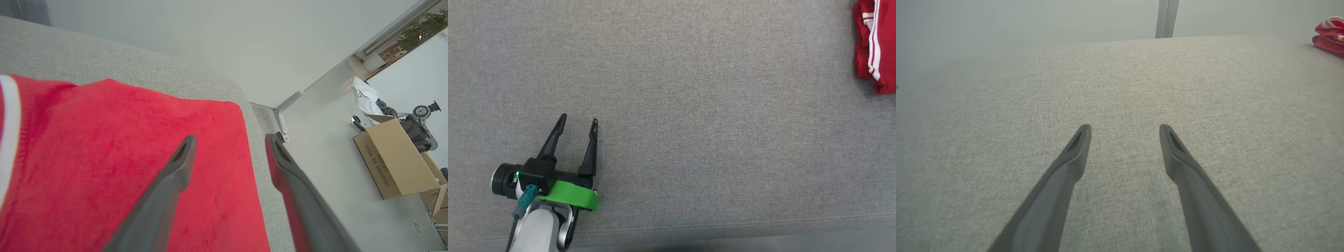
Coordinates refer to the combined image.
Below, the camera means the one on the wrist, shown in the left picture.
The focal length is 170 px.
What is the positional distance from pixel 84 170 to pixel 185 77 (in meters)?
0.202

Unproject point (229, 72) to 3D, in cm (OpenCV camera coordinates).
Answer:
(2.5, -21.2, 69.5)

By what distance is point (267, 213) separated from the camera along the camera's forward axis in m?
0.220

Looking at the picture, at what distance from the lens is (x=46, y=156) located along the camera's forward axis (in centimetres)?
10.5

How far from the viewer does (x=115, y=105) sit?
0.132 m

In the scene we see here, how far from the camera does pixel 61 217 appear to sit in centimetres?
9.6

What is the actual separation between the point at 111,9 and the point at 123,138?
0.478m

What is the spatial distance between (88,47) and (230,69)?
52.3 cm

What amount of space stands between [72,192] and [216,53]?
591 mm

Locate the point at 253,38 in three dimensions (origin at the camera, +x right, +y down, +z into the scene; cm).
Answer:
(10.1, -29.3, 58.5)

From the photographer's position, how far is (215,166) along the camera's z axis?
0.158 m

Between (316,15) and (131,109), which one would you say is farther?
(316,15)

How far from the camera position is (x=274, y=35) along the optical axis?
58.1 cm

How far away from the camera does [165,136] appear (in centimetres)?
14.2

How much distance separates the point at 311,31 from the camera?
1.856 ft

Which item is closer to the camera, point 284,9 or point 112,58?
point 112,58

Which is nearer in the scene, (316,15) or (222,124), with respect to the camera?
(222,124)
